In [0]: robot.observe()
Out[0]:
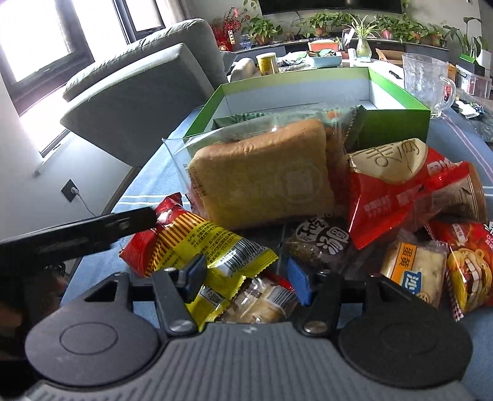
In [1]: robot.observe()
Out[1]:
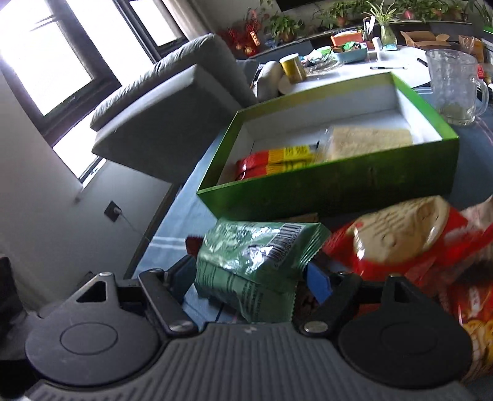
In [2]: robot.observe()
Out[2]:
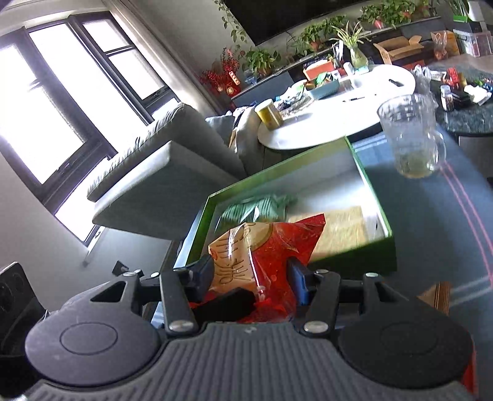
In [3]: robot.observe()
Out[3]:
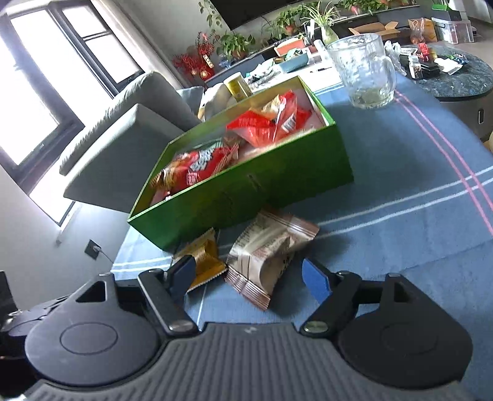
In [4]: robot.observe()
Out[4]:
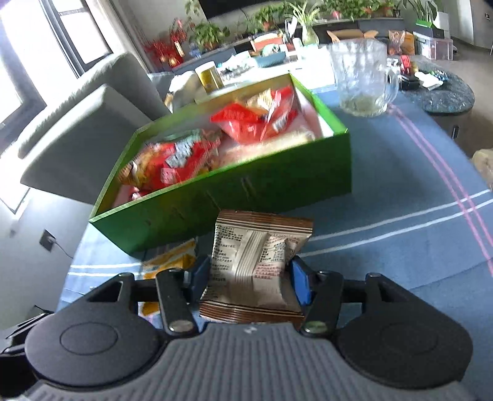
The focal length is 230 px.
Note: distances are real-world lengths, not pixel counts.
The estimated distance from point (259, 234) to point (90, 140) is 60 centimeters.
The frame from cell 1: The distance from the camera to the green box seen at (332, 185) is 20 centimeters.
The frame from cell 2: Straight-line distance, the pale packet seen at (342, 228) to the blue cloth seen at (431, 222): 12 centimeters.
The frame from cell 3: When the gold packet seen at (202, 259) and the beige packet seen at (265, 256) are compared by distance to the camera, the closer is the beige packet.
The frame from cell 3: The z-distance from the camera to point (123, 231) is 125 centimeters.
